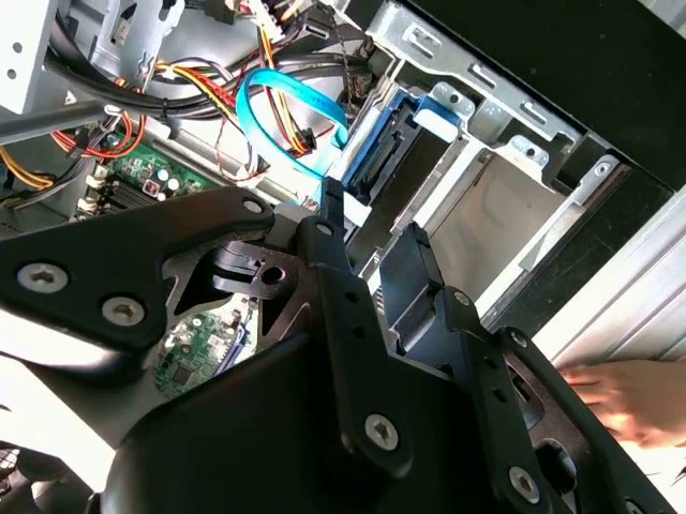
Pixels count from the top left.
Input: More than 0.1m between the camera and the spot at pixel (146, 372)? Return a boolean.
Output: false
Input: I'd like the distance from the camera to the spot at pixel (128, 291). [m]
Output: 0.069
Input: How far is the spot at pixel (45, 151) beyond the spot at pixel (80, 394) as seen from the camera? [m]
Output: 0.259
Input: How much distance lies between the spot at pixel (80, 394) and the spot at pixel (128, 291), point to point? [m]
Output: 0.017
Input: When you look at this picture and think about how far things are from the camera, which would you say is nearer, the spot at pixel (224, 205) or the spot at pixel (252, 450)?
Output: spot at pixel (252, 450)
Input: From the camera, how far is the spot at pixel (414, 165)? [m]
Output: 0.169
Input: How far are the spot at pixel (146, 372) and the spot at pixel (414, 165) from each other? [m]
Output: 0.129
